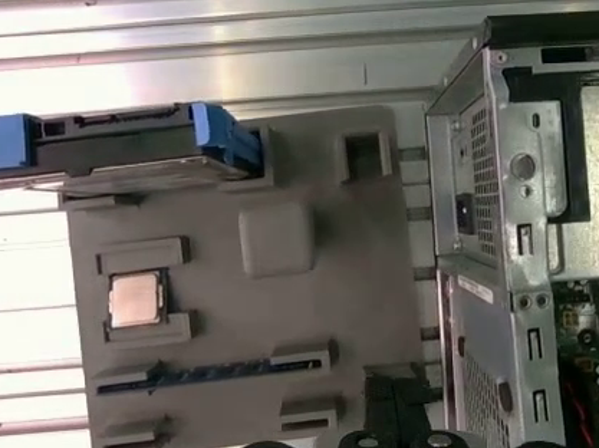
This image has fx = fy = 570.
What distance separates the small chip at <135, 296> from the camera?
356mm.

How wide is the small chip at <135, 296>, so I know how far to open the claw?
34mm.

